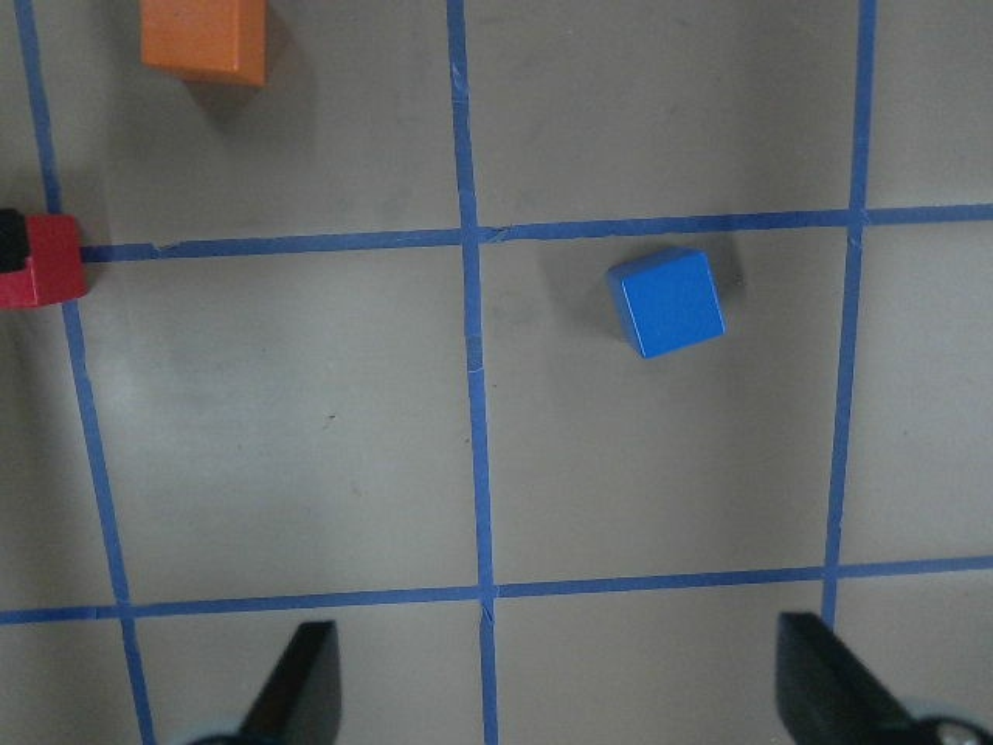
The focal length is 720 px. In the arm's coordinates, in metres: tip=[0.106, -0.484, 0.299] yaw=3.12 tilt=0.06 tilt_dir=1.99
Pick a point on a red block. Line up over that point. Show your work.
Red block: pixel (50, 278)
Going straight down, the gripper lands at: (507, 385)
Gap right in the image: about -0.257 m
Gap up in the image: about 0.075 m
Image right, in the arm's axes = (cos(yaw), sin(yaw)) = (cos(3.12), sin(3.12)) = (-1.000, 0.022)
Image up, in the arm's axes = (-sin(yaw), cos(yaw)) = (-0.022, -1.000)
Move = gap right * image right + gap up * image up = -0.257 * (-1.000, 0.022) + 0.075 * (-0.022, -1.000) = (0.255, -0.081) m
Goal = tip + move = (0.106, -0.484) + (0.255, -0.081) = (0.361, -0.565) m
Length of the move = sqrt(0.255^2 + (-0.081)^2) = 0.268 m
Lined up to begin with (within 0.02 m)? 0.268 >= 0.02, so no
